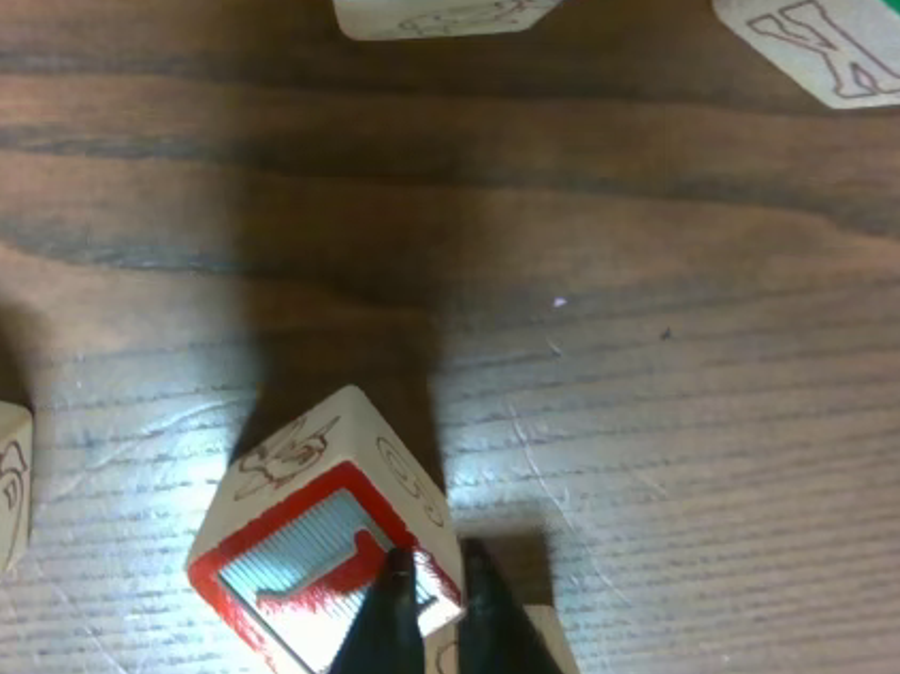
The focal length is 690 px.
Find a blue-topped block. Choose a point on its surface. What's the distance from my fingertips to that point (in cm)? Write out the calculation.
Where the fingertips would meet: pixel (418, 607), depth ≈ 9.5 cm
Blue-topped block: pixel (504, 7), depth ≈ 8.6 cm
Ahead = object depth - fingertip depth = 8.6 - 9.5 = -0.9 cm
Right of the fingertips ≈ 1.1 cm
Down from the fingertips ≈ -7.8 cm
Distance = sqrt(ahead^2 + right^2 + down^2) = sqrt((-0.9)^2 + 1.1^2 + (-7.8)^2) = 7.9 cm
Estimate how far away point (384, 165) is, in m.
0.110
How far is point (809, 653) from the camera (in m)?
0.142
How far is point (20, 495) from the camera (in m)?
0.116
